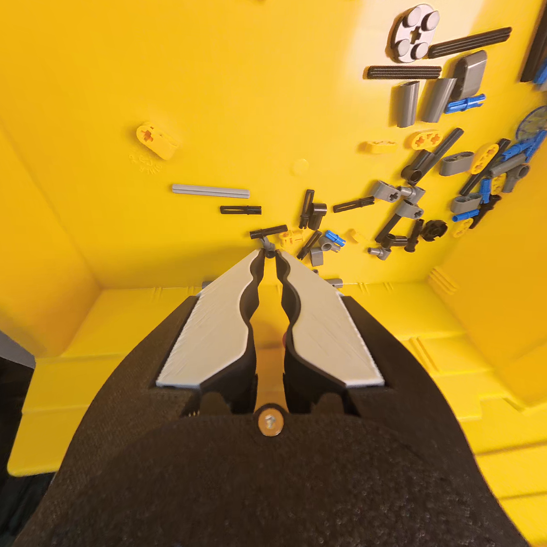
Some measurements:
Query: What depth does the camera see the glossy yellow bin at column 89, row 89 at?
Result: Around 9.1 cm.
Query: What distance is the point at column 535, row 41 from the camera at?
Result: The point at column 535, row 41 sits about 9.5 cm away.
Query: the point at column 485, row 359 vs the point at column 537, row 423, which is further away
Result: The point at column 537, row 423 is further.
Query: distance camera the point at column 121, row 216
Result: Depth: 12.8 cm.
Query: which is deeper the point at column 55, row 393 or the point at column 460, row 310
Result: My answer is the point at column 460, row 310.
